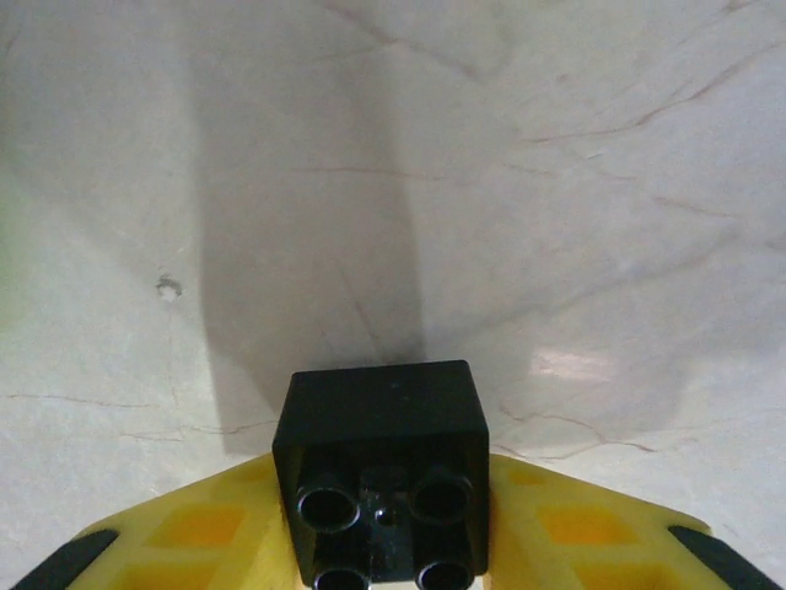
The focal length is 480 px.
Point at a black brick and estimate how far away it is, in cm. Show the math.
Pixel: (381, 418)
Edge pixels: (276, 475), (489, 475)
Size in pixels = 489 - 276 = 213 px
Actual size ≈ 3.3 cm
Distance = focal length · actual size / size in pixels = 480 · 3.3 / 213 = 7.4 cm
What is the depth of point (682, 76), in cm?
7.4
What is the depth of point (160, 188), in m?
0.079
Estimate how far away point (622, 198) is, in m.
0.081
